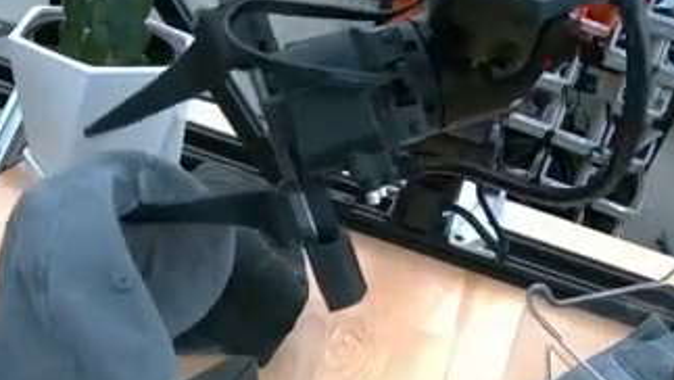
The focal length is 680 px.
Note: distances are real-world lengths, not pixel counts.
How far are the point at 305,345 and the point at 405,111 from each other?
267 mm

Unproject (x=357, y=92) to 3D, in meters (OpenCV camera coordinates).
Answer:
(0.009, -0.040, 0.290)

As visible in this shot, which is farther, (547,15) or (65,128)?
(65,128)

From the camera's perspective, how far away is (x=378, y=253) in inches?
26.06

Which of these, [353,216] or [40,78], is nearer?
[40,78]

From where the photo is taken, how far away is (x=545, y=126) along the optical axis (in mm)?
2725

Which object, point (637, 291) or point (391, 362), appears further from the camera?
point (637, 291)

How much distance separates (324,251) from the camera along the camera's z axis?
31.0cm

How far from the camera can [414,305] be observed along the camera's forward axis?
594 millimetres

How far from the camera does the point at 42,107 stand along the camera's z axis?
567 millimetres

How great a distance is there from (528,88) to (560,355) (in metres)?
0.327

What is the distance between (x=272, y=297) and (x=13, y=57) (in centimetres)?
28.5

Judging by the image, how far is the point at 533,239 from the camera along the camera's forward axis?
0.725 m

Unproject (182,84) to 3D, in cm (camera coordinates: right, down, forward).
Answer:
(-6.7, -4.6, 31.3)

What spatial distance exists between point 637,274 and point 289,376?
1.445ft

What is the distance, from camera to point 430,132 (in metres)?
0.312

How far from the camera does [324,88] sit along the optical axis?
0.296 metres
